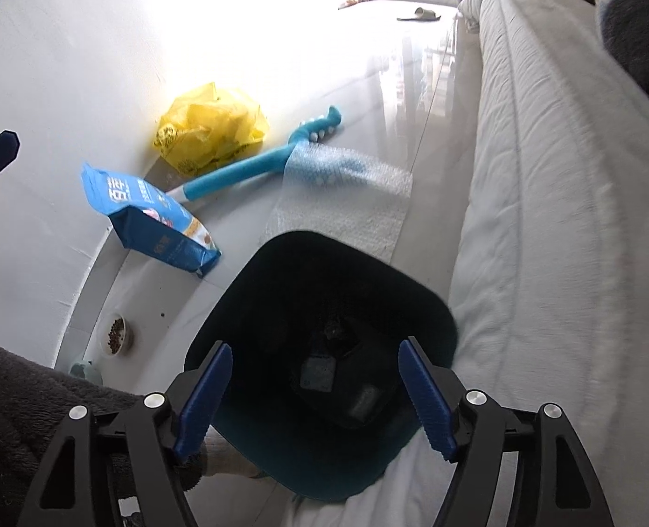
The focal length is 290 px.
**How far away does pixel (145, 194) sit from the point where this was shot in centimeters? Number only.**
49.8

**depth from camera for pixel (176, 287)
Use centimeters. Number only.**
64.6

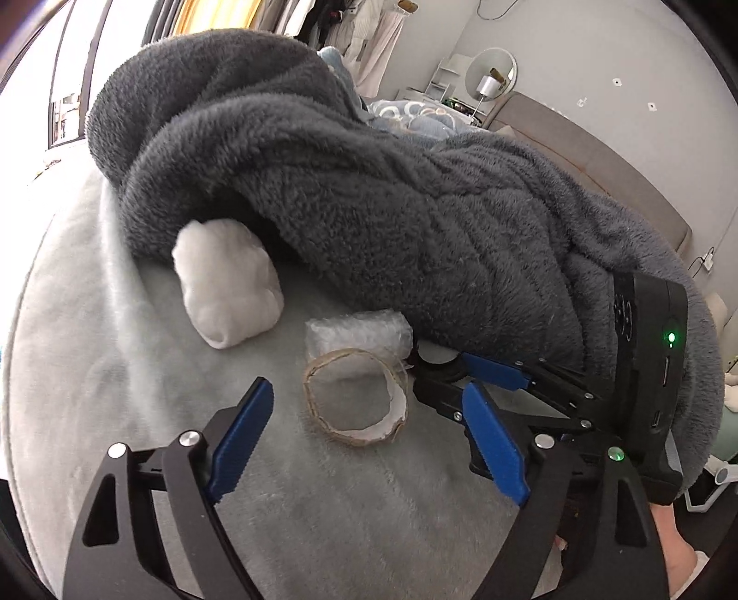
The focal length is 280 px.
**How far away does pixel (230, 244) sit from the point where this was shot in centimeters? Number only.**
13.8

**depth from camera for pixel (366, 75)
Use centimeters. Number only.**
141.1

